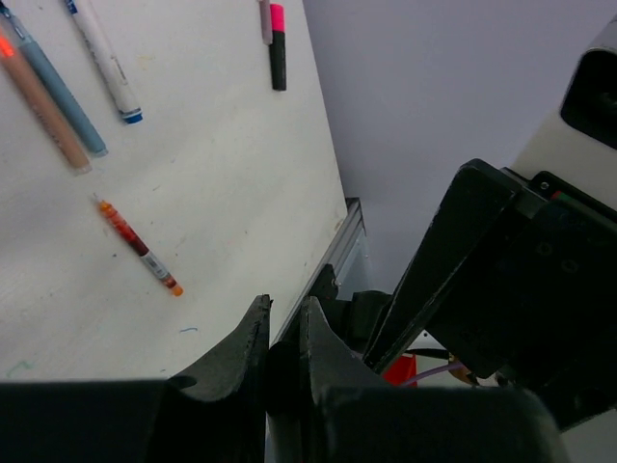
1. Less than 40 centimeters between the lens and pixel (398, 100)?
no
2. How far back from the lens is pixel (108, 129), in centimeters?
29.2 centimeters
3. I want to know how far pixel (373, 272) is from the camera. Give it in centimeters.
91.7 centimeters
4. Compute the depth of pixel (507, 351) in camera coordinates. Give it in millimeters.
154 millimeters
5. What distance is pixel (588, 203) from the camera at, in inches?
5.1 inches
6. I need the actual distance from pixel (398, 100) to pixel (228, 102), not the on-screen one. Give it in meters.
0.347 meters
